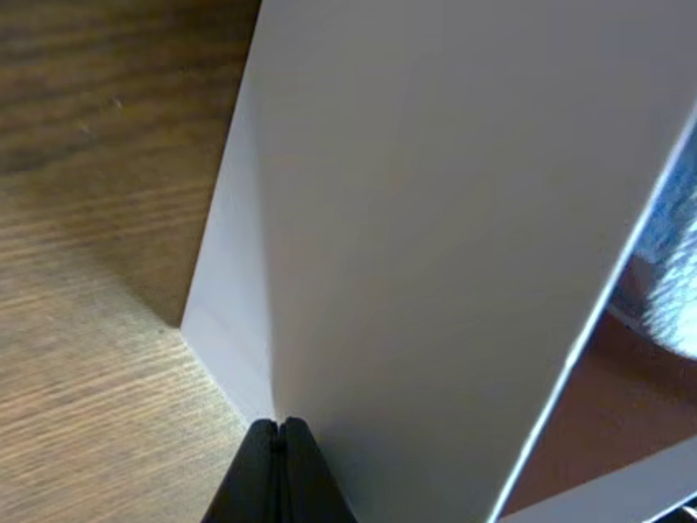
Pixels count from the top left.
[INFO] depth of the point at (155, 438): 15cm
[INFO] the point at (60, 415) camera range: 13cm
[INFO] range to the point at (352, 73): 10cm
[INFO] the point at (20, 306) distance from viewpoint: 11cm
